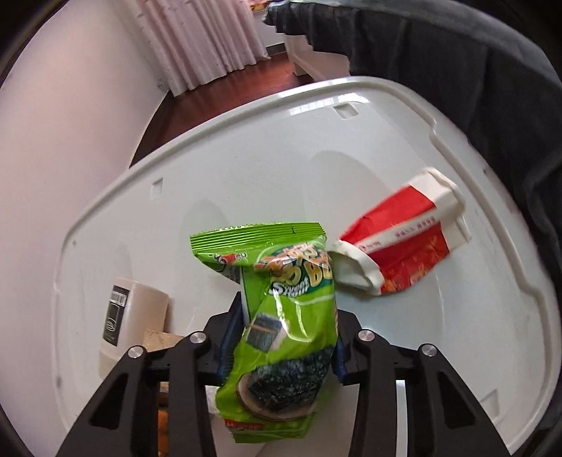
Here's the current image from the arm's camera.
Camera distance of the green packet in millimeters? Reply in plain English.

Roughly 76 millimetres from the viewpoint.

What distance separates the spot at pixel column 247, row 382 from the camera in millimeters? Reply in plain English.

It's roughly 65 millimetres from the lens.

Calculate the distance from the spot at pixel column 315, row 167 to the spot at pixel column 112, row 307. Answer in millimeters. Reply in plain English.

I get 185 millimetres.

